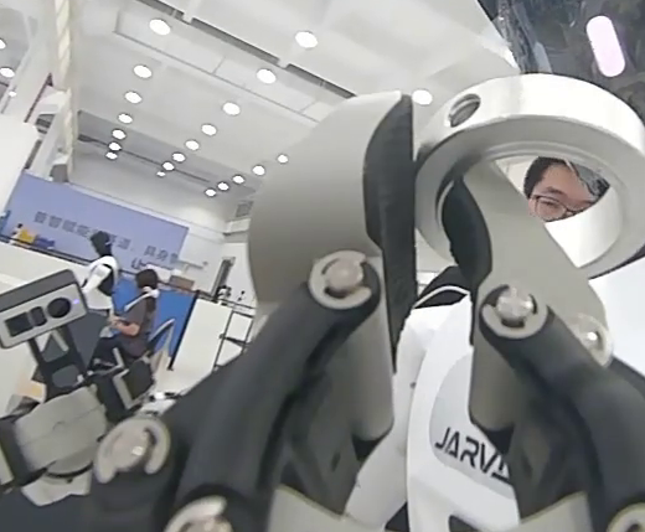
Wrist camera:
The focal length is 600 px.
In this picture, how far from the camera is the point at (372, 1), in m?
That's 5.574 m.
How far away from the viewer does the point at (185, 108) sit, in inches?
About 305.2 in from the camera.
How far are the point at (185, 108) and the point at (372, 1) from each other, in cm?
Straight line: 316.6 cm.
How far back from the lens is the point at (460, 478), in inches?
About 12.6 in.
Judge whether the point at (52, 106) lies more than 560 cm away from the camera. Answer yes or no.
Yes
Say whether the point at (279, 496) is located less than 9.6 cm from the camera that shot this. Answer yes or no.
Yes
